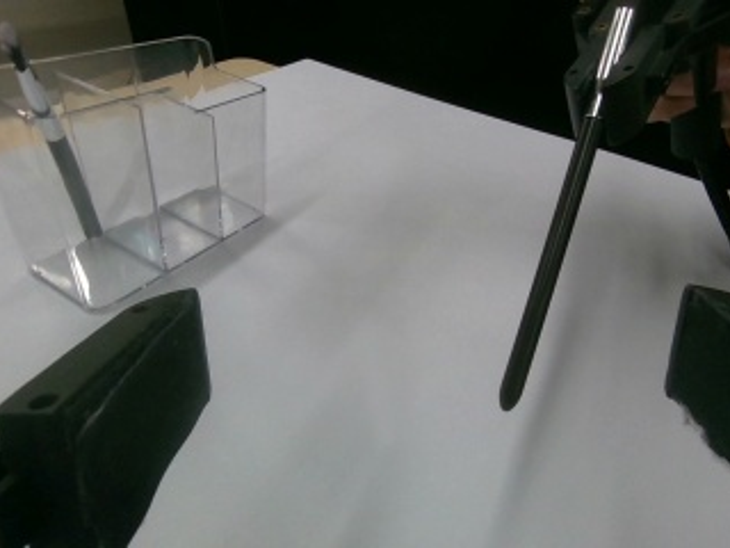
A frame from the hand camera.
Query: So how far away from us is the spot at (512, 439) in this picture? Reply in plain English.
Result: The image puts the spot at (512, 439) at a depth of 22.0 cm.
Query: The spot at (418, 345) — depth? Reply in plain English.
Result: The range from the camera to the spot at (418, 345) is 25.9 cm.
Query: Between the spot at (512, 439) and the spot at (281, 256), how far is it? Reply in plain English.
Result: Between the spot at (281, 256) and the spot at (512, 439), the distance is 16.8 cm.
